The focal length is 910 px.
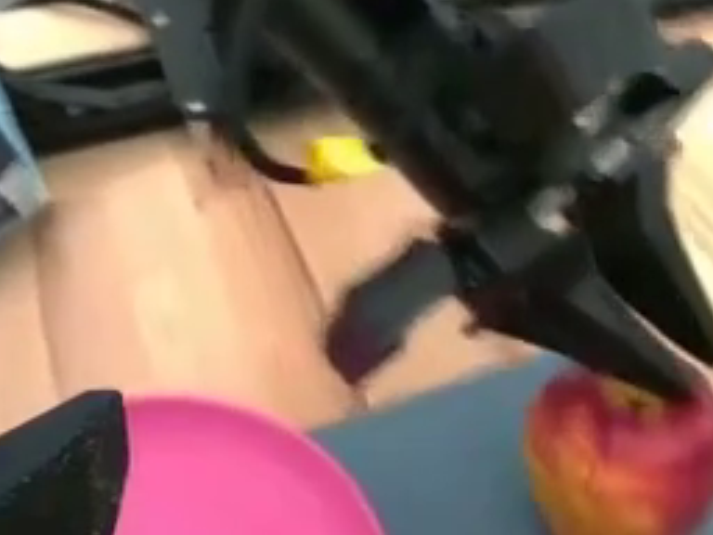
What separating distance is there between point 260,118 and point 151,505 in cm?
27.9

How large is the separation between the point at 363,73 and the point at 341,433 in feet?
0.565

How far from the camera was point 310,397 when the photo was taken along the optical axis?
421 millimetres

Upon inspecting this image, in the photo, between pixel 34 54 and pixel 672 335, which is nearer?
pixel 672 335

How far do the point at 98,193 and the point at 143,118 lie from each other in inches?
2.36

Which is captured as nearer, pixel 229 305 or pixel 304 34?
pixel 304 34

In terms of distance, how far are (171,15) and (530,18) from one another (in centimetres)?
40.5

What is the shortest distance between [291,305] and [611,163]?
20.7 centimetres

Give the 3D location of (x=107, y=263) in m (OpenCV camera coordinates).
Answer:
(-0.133, -0.002, 0.483)

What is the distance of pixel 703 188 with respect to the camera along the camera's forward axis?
52.3 cm

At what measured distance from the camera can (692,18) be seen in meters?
0.653

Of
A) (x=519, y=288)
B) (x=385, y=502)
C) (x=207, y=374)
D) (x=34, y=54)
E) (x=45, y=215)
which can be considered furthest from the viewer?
(x=34, y=54)

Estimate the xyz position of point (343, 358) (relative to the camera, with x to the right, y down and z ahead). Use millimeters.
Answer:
(-4, 28, 280)

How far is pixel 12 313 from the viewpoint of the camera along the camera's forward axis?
457 mm

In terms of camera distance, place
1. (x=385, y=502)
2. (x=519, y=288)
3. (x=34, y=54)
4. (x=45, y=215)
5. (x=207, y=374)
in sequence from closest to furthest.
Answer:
1. (x=519, y=288)
2. (x=385, y=502)
3. (x=207, y=374)
4. (x=45, y=215)
5. (x=34, y=54)

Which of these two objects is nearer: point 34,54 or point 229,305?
point 229,305

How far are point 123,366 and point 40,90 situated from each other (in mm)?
202

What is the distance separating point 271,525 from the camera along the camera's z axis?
1.187 feet

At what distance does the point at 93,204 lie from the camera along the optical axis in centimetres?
51.5

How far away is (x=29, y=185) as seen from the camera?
47.7cm

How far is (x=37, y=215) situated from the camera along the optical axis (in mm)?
508

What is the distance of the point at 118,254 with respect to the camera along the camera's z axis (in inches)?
19.13

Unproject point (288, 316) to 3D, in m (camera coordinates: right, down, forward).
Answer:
(-0.034, 0.024, 0.456)
